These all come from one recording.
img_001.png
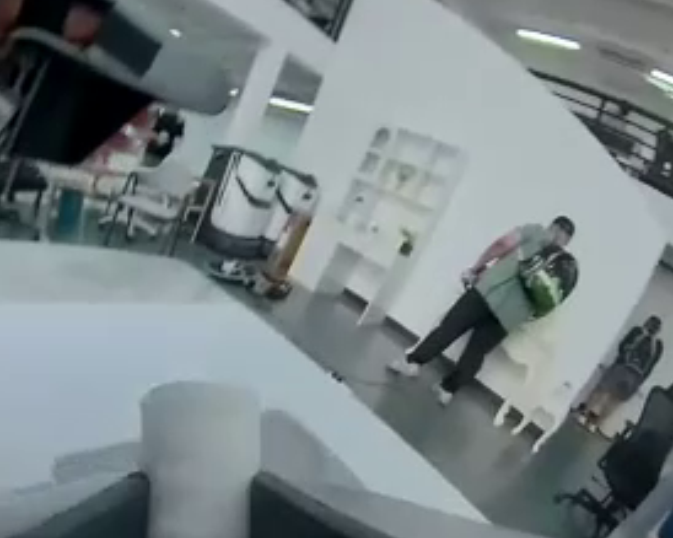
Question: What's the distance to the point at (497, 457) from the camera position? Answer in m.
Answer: Approx. 2.47 metres

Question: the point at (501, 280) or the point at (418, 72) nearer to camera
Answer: The point at (501, 280)

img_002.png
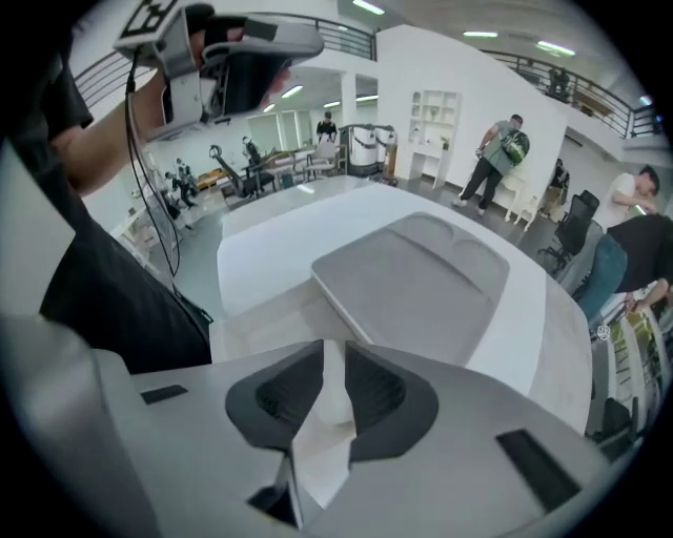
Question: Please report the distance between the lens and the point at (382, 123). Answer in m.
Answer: Approx. 3.00 metres

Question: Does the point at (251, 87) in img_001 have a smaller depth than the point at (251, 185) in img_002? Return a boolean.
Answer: False

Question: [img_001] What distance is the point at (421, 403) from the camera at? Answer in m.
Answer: Approx. 2.63 metres

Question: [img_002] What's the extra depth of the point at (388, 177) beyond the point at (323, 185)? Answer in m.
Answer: Approx. 2.13 metres

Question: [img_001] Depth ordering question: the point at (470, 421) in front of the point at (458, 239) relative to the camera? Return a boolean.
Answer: True

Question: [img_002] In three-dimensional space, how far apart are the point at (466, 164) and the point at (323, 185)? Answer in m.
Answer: Approx. 3.36 metres

